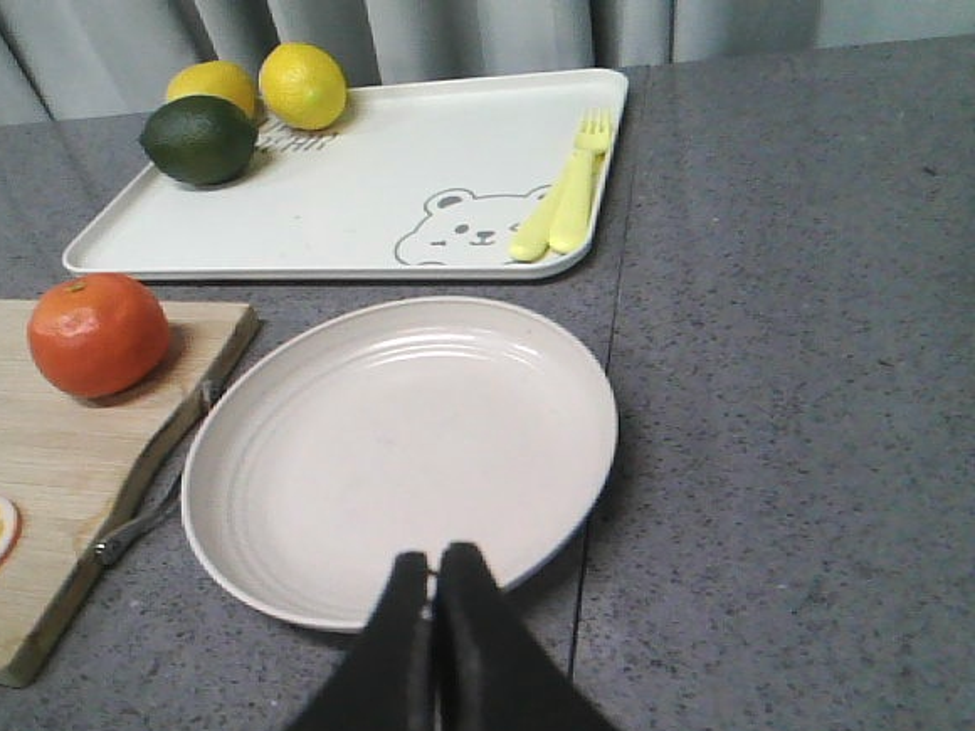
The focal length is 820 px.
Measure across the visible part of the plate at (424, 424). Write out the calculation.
Real span ~ 19.2 cm
Opposite edges: (184, 519), (612, 397)
Span in pixels = sqrt((612 - 184)**2 + (519 - 397)**2) = 445 px
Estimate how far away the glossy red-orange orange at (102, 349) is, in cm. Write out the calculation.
Real span ~ 6.7 cm
Opposite edges: (82, 277), (115, 392)
Span in pixels = sqrt((115 - 82)**2 + (392 - 277)**2) = 120 px
Depth = focal length * real span / span in pixels = 820 * 6.7 / 120 = 45.8 cm
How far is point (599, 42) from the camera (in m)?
0.691
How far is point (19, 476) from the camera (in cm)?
42.5
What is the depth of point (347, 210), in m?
0.582
